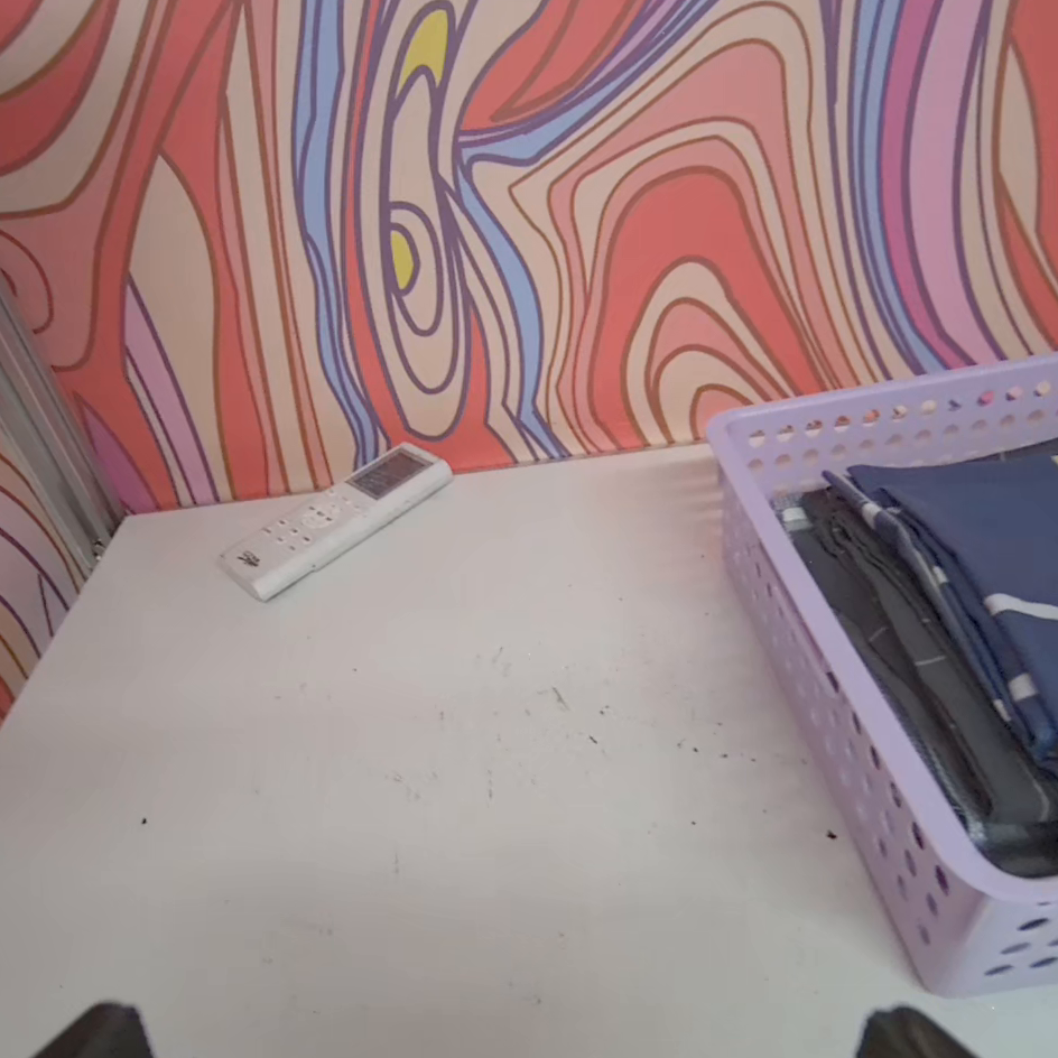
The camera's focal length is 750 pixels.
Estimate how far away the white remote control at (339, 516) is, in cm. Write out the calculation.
Real size ≈ 15.4 cm
Opposite edges: (238, 582), (433, 456)
Size in the image = √((433 - 238)² + (582 - 456)²) = 232 px
Depth = focal length × real size / size in the image = 750 × 15.4 / 232 = 49.8 cm
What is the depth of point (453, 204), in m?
0.470
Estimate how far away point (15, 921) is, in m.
0.329
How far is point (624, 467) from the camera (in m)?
0.510
